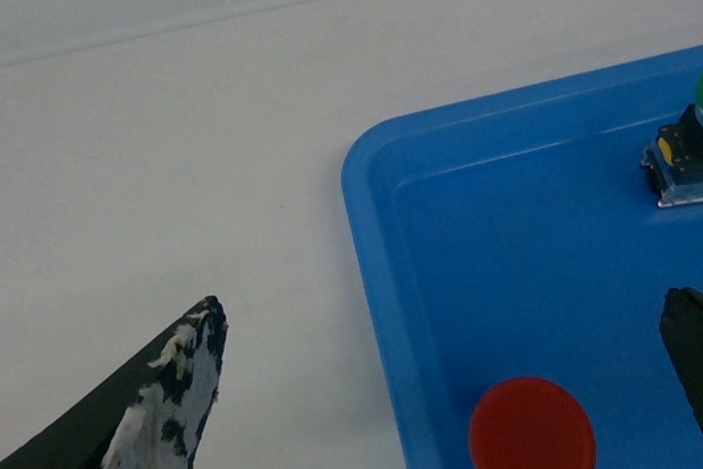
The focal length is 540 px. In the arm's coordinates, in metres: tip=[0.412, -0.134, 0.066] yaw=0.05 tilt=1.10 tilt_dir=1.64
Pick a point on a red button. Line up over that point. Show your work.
Red button: pixel (531, 440)
Going straight down, the gripper lands at: (446, 434)
Offset right in the picture: about 0.025 m
Offset up in the picture: about -0.010 m
Picture right, in the arm's axes = (cos(yaw), sin(yaw)) = (cos(0.05), sin(0.05)) = (0.999, 0.050)
Picture up, in the arm's axes = (-sin(yaw), cos(yaw)) = (-0.050, 0.999)
Move = offset right * picture right + offset up * picture up = 0.025 * (0.999, 0.050) + (-0.010) * (-0.050, 0.999) = (0.025, -0.009) m
Target = tip + move = (0.412, -0.134) + (0.025, -0.009) = (0.437, -0.143) m
Distance to move = sqrt(0.025^2 + (-0.009)^2) = 0.027 m
Lined up before moving (within 0.02 m)? 0.027 >= 0.02, so no
